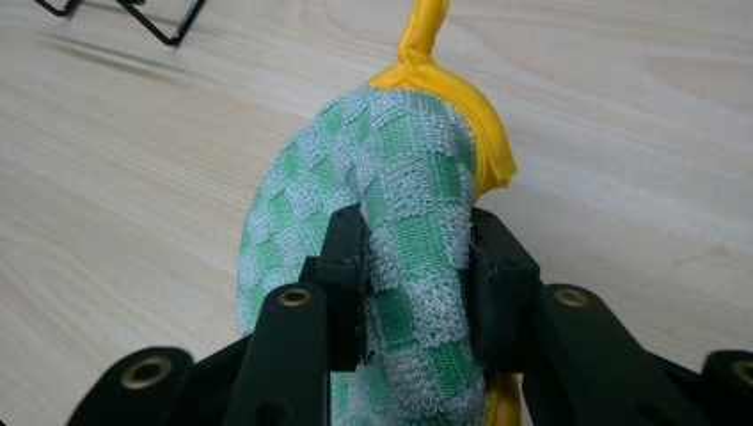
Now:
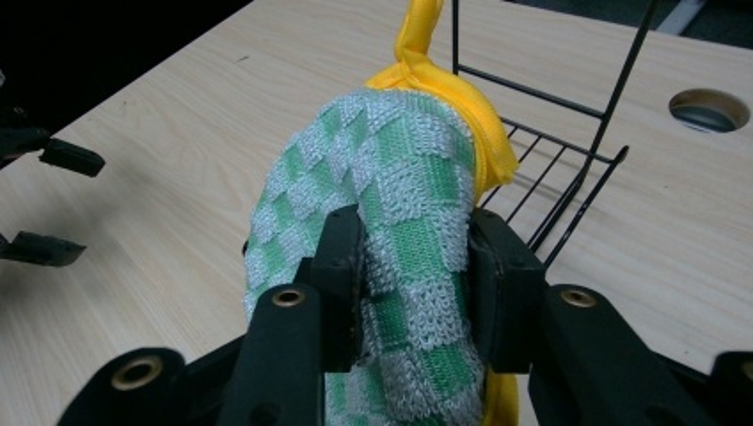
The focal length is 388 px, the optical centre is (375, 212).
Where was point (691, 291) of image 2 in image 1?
out of view
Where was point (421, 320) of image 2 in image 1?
moved
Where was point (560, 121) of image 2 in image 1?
out of view
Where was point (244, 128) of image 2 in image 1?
out of view
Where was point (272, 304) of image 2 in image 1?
on the gripper
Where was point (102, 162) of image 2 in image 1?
out of view
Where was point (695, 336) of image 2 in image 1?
out of view
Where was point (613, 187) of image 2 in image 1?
out of view
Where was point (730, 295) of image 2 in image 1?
out of view
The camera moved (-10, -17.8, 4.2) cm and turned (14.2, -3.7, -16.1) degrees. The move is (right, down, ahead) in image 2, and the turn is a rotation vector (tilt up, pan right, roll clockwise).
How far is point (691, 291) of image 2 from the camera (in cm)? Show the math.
Match in image 1: out of view, so can't triangulate
Estimated depth ≈ 21.9 cm
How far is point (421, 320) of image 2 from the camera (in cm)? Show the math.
Match in image 1: it moved, so can't triangulate
Estimated depth ≈ 7.8 cm
